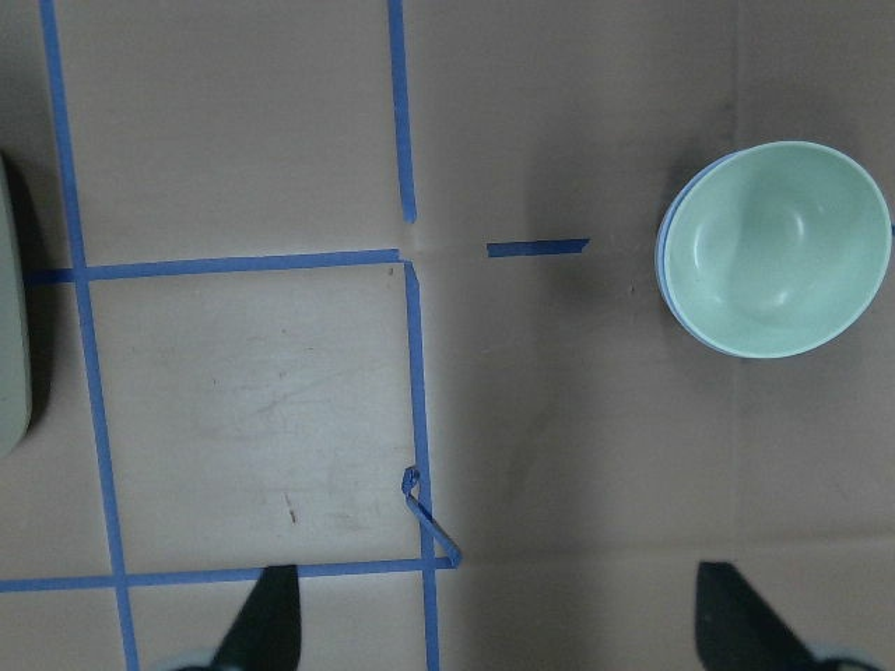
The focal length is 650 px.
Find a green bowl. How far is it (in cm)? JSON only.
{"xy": [775, 243], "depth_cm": 46.3}
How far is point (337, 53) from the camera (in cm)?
45.0
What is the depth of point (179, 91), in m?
0.453
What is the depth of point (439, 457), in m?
0.492
